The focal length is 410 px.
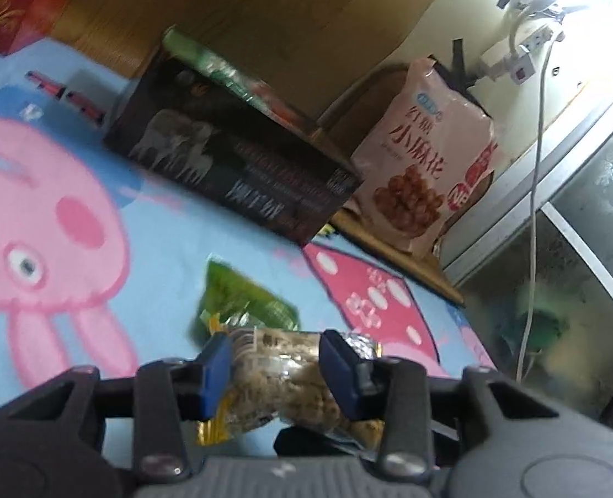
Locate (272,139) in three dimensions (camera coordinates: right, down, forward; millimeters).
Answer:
(-24, -79, 290)

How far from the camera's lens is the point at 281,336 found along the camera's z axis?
0.16 meters

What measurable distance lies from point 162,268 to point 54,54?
25.0 centimetres

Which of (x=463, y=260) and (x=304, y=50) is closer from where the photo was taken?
(x=304, y=50)

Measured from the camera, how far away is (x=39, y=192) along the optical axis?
0.18 m

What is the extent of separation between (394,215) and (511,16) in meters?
0.36

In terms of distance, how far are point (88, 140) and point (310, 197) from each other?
0.586 feet

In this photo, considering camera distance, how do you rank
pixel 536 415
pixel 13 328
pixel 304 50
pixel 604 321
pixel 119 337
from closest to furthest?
pixel 536 415 → pixel 13 328 → pixel 119 337 → pixel 304 50 → pixel 604 321

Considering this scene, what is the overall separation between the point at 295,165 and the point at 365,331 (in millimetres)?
147

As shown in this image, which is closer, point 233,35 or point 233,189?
point 233,189

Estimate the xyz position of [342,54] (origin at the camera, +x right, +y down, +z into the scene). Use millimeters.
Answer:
(46, -236, 460)

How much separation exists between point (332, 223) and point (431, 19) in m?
0.31

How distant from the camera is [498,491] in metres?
0.05

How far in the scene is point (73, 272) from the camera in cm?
16.8

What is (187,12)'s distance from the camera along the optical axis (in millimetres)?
376

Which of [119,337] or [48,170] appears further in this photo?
[48,170]

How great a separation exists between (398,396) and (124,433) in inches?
4.19

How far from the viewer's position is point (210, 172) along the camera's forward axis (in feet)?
0.96

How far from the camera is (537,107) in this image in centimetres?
63.9

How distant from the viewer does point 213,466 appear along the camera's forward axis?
5.9 centimetres

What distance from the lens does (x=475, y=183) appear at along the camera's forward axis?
57.0 centimetres

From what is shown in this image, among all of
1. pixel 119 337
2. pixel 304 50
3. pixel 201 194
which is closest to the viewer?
pixel 119 337

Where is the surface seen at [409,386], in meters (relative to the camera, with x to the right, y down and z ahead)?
(0.024, 0.031, 0.088)
